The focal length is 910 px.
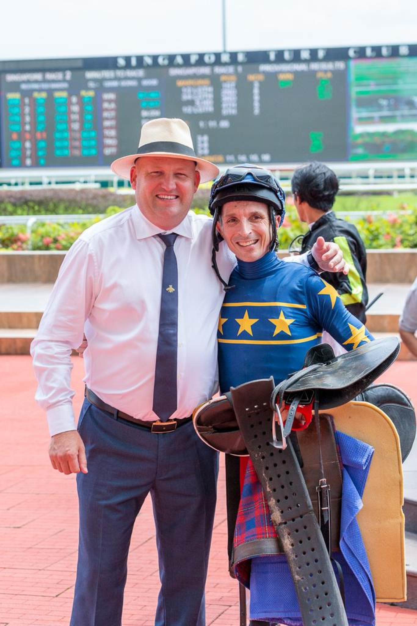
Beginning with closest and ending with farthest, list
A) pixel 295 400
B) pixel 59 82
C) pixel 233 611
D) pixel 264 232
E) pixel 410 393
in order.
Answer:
pixel 295 400 → pixel 264 232 → pixel 233 611 → pixel 410 393 → pixel 59 82

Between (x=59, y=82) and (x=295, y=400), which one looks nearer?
(x=295, y=400)

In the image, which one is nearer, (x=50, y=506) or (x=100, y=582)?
(x=100, y=582)

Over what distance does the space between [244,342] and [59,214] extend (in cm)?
1642

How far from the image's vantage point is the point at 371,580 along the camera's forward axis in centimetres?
264

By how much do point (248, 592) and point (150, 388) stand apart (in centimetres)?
160

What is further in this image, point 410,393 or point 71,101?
point 71,101

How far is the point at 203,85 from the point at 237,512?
16006 mm

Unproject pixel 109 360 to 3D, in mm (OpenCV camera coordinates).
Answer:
(-334, 159, 3074)

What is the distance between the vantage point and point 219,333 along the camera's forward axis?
9.98 feet

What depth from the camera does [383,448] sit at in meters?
2.70

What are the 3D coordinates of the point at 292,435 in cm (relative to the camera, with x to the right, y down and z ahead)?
(25, 36, 269)

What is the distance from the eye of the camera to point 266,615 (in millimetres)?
2578

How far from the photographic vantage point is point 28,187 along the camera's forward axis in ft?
66.2

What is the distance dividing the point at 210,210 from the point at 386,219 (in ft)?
37.6

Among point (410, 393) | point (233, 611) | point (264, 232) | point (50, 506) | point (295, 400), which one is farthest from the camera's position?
point (410, 393)

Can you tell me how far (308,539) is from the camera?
2557mm

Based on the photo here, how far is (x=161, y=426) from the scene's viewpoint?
3.06m

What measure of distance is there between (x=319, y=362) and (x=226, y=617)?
5.59 feet

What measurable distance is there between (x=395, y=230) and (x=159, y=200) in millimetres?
10869

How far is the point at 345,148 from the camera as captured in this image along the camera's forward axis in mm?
17969

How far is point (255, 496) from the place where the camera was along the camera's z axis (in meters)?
2.71

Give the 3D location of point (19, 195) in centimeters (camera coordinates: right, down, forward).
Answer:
(-409, -254, 1969)
